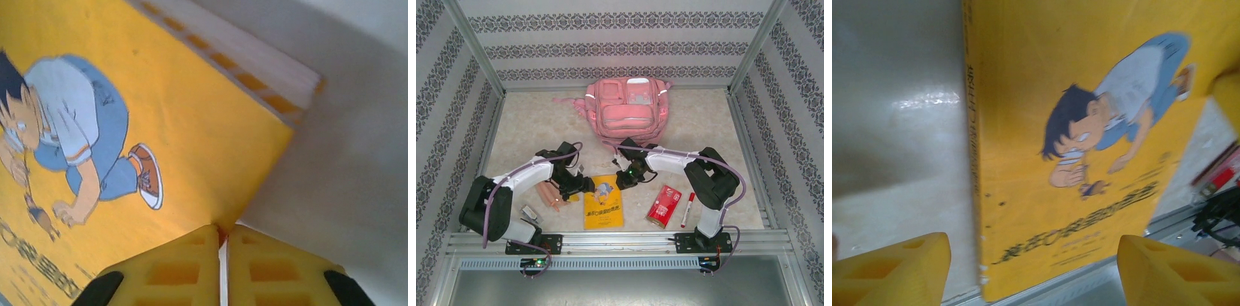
Find the offset of the yellow cover @ (147, 139) from the fingertip point, expressed in the gripper frame. Report lengths in mm. No need to be exact. Say it as you would aloud. -> Twenty-three millimetres to the left, then thirty millimetres up, then eleven millimetres forward.
